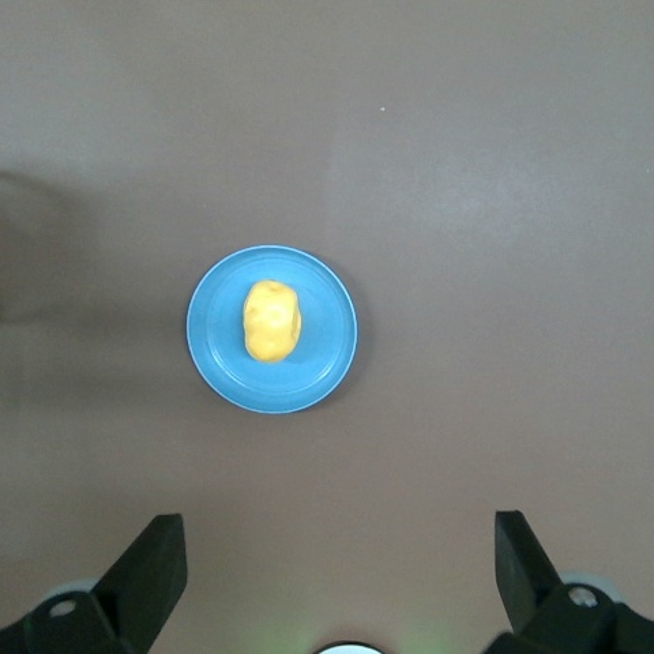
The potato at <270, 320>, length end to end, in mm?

Approx. 91 millimeters

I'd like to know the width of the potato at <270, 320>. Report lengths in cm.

Approx. 6.4 centimeters

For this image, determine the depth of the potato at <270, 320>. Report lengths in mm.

Approx. 579 millimeters

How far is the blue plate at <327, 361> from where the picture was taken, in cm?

Approx. 63.2 centimeters

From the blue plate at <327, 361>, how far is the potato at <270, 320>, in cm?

Approx. 9.2 centimeters

